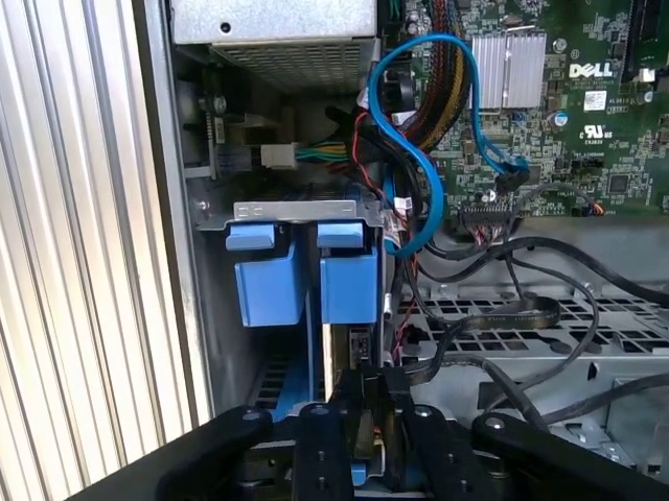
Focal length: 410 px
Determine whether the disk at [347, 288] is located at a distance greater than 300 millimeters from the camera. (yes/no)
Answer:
no
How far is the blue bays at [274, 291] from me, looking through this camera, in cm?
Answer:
15.6 centimeters
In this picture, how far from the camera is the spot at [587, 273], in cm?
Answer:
29.7 centimeters
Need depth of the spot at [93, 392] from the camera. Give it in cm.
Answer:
35.6 centimeters
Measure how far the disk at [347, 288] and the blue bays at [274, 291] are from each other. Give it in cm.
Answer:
2.8 centimeters
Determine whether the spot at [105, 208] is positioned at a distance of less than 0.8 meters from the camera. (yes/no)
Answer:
yes
